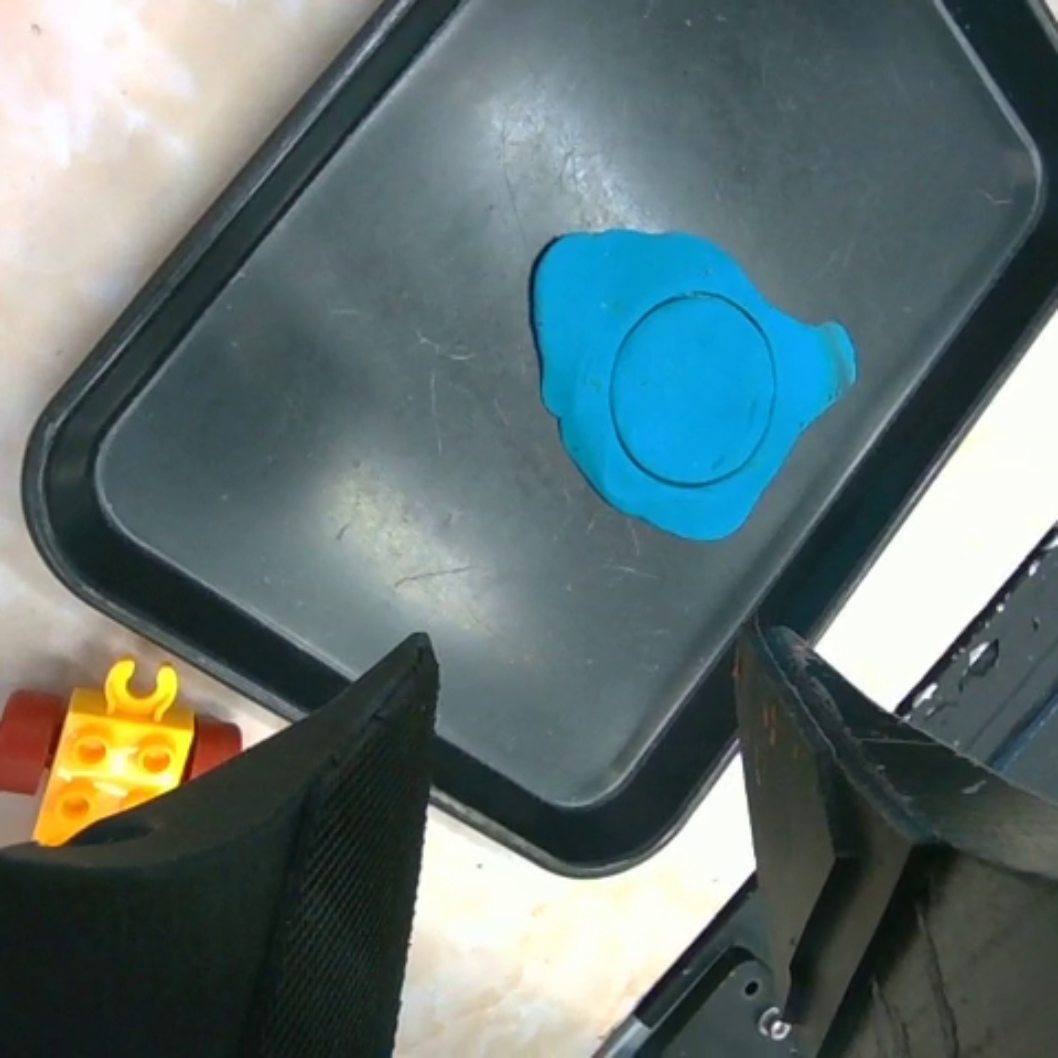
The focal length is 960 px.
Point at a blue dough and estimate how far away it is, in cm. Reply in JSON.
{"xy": [693, 380], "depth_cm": 32.6}
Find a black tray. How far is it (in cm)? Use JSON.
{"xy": [303, 490], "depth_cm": 28.5}
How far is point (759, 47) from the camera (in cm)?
31.5
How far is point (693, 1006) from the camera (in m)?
0.386
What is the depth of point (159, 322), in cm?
24.5
